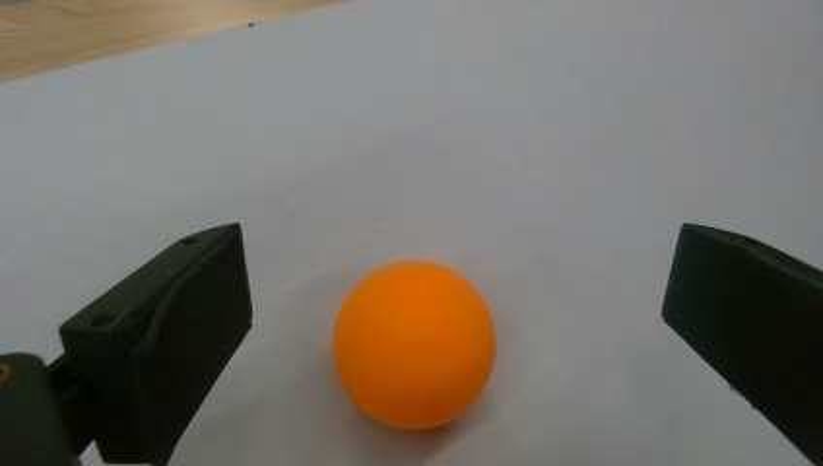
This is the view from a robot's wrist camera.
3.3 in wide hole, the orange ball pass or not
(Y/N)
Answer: Y
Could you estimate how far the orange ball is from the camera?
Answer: 3.7 in, roughly.
